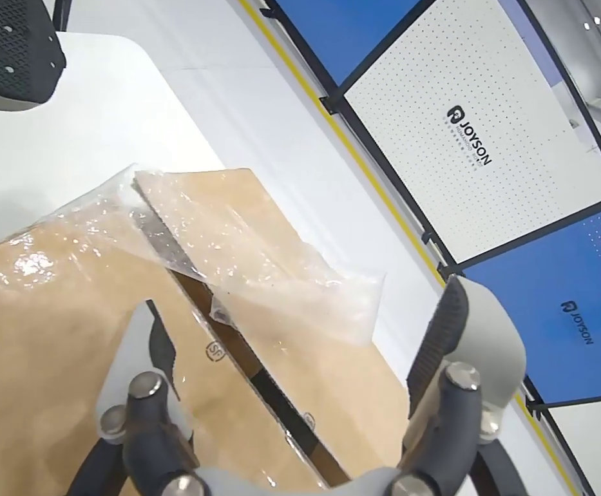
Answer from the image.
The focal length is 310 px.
Find the real distance, not the image one, between the spot at pixel (42, 64) and the box at (37, 353). Answer: Roughly 11.4 cm in a straight line.
Work out how far the box at (37, 353) is from the camera's viewpoint. Answer: Somewhere near 11.9 cm.
Tell me if the spot at pixel (138, 196) is nearer to the camera than 26 cm. Answer: yes
I want to know how far the spot at pixel (138, 196) is from the spot at pixel (433, 35). Answer: Estimated: 220.2 cm.
